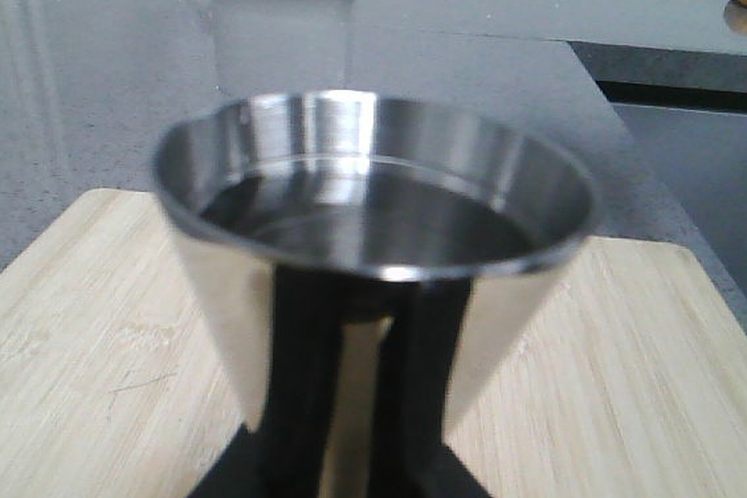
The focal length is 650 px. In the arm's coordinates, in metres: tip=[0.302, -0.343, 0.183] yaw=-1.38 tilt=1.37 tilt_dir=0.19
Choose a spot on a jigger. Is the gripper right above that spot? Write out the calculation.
Jigger: at (371, 235)
Going straight down, the gripper lands at: (336, 446)
Gap right in the image ~ 0.004 m
Gap up in the image ~ -0.002 m
Image right, in the arm's axes = (cos(yaw), sin(yaw)) = (cos(-1.38), sin(-1.38)) = (0.190, -0.982)
Image up, in the arm's axes = (-sin(yaw), cos(yaw)) = (0.982, 0.190)
Move = gap right * image right + gap up * image up = 0.004 * (0.190, -0.982) + (-0.002) * (0.982, 0.190) = (-0.001, -0.004) m
New position = tip + move = (0.302, -0.343) + (-0.001, -0.004) = (0.301, -0.347) m
Distance to move = sqrt((-0.001)**2 + (-0.004)**2) = 0.004 m
Lined up (within 0.02 m)? 0.004 < 0.02, so yes
